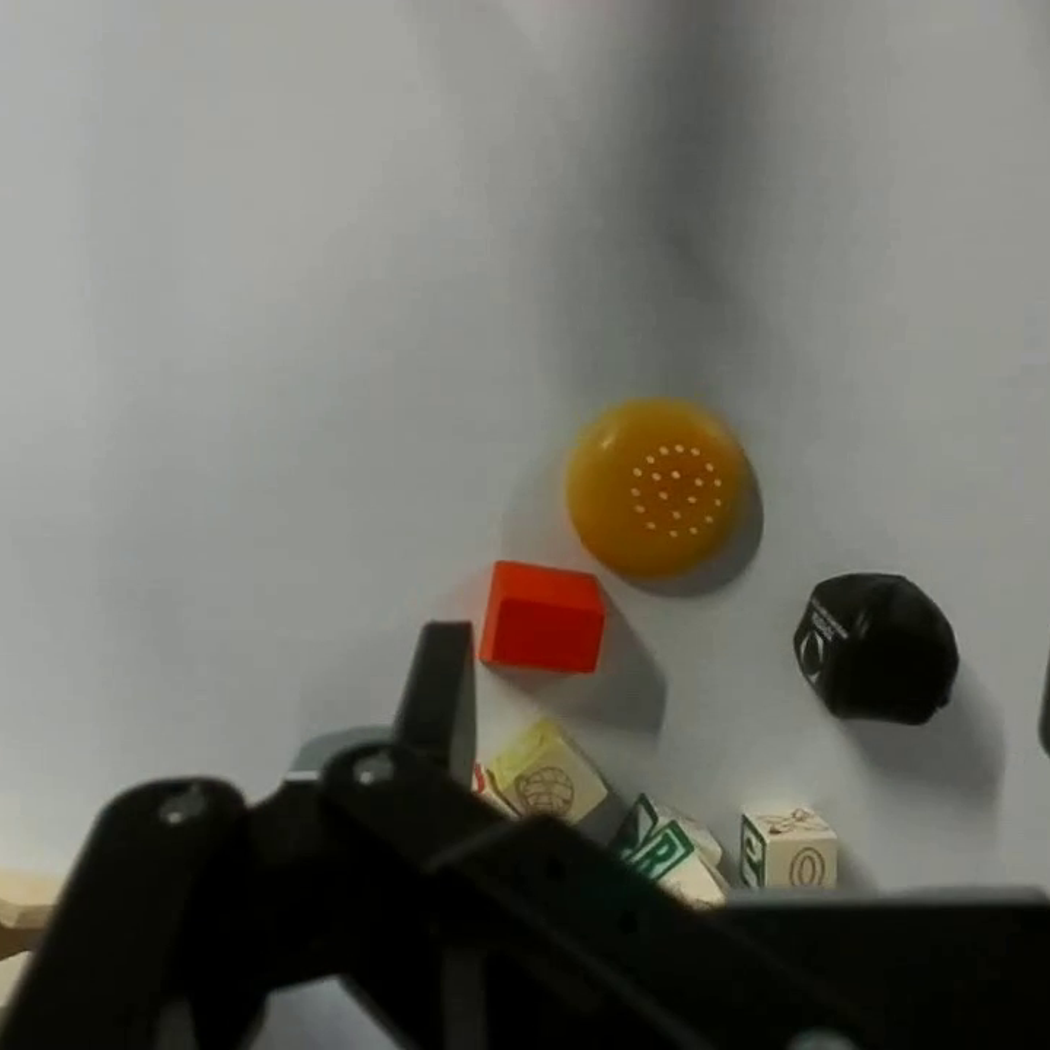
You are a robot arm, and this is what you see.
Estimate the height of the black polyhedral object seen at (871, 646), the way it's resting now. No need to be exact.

46 millimetres.

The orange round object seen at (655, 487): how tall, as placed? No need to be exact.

17 millimetres.

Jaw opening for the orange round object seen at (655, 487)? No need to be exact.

69 millimetres.

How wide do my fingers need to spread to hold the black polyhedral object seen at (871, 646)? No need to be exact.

61 millimetres.

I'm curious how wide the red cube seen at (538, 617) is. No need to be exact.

42 millimetres.

